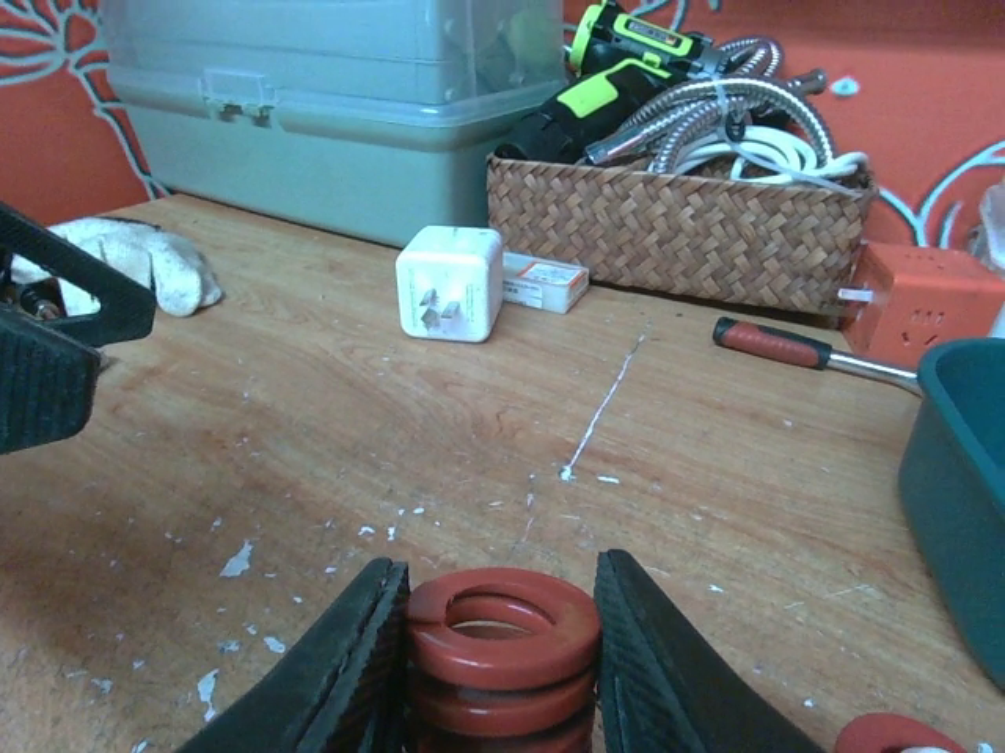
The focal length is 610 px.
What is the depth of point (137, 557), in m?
0.235
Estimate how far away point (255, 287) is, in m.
0.452
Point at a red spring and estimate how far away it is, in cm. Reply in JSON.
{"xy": [539, 639], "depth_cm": 8.3}
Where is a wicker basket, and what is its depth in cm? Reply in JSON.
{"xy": [730, 242], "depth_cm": 39.8}
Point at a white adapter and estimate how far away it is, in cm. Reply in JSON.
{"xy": [448, 267], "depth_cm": 35.8}
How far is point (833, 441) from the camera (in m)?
0.305
